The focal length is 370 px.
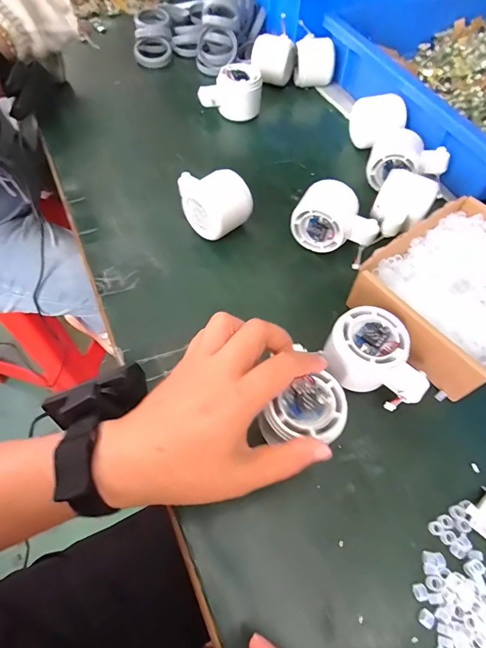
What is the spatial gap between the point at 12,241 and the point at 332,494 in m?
0.585

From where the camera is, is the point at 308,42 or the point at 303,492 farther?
the point at 308,42

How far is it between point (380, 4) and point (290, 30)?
17.3 cm

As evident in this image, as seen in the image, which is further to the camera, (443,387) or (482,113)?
(482,113)

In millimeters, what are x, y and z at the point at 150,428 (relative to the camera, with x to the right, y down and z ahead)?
(-56, 63, 226)

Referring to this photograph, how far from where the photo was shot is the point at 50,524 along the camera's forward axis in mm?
264

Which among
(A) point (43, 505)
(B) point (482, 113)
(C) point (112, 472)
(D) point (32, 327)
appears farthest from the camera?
(D) point (32, 327)

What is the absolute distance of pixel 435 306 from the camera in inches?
13.01

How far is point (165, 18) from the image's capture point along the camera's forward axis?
628 millimetres

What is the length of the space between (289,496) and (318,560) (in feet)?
0.146

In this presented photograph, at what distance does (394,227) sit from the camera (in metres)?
0.382

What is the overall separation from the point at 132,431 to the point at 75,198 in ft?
1.022

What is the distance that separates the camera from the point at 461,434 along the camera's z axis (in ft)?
1.012

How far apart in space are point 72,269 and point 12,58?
10.52 inches

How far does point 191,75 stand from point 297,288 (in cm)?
45.9

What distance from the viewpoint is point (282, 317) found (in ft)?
1.140

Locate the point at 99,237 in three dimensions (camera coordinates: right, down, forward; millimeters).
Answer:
(-154, -93, 400)

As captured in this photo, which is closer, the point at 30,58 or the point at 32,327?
the point at 30,58

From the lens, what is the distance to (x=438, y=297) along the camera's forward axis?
33.6 centimetres

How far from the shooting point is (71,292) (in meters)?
0.587

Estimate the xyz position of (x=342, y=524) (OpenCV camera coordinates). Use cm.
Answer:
(7.2, 14.5, 27.0)

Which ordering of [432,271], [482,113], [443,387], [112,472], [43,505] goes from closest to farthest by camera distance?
[112,472] → [43,505] → [443,387] → [432,271] → [482,113]

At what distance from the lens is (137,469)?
216 mm
